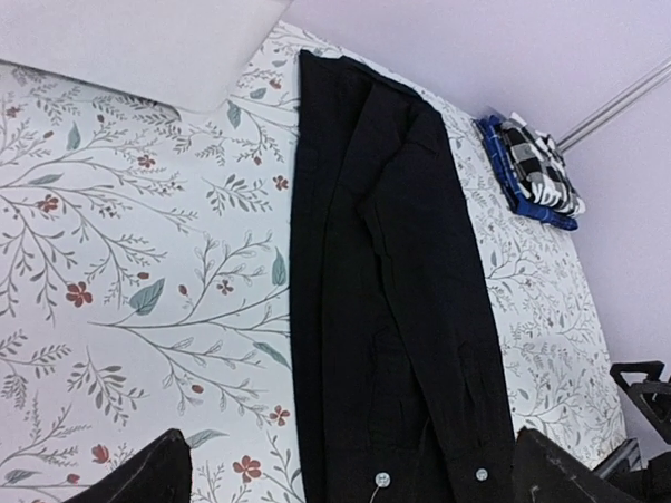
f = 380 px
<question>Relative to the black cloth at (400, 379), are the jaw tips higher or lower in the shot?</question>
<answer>Lower.</answer>
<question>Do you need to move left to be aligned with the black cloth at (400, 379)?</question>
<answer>No.</answer>
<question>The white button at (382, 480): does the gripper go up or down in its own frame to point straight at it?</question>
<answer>Down.</answer>
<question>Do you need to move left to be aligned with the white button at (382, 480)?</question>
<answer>No.</answer>
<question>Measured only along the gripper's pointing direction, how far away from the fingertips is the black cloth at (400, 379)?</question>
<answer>Roughly 17.8 centimeters.</answer>
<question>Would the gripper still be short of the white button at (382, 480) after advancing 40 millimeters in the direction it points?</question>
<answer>Yes.</answer>
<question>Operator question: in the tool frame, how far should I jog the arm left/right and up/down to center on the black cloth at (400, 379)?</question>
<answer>4.1 centimeters to the right, 13.8 centimeters down.</answer>
